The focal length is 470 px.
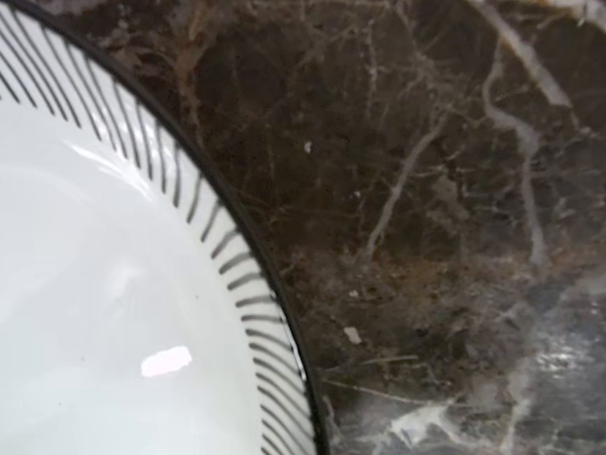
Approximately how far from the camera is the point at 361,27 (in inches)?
4.54

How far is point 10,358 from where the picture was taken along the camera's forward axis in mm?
148

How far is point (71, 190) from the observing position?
13.1 centimetres

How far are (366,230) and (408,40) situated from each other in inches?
1.73

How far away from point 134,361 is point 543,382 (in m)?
0.114

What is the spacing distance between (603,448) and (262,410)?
3.60 inches

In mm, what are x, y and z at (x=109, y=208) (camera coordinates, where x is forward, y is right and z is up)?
(129, -52, 4)

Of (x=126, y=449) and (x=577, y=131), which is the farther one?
(x=126, y=449)

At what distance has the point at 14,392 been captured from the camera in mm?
150

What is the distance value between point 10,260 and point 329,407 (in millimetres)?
102

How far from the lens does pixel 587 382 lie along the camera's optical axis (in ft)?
0.376

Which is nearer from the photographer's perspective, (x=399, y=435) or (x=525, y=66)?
(x=525, y=66)

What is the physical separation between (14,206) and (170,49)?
0.200 feet

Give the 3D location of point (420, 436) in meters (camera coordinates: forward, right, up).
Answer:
(0.129, 0.034, -0.056)

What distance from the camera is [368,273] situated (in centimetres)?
12.5

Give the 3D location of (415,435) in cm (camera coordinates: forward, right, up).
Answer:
(12.9, 3.2, -5.6)

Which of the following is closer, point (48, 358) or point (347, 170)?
point (347, 170)

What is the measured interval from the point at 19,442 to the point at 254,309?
0.100 meters

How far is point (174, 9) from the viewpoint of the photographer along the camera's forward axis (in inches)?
4.98

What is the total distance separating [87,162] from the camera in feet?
0.418

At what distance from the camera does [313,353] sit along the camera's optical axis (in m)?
0.132
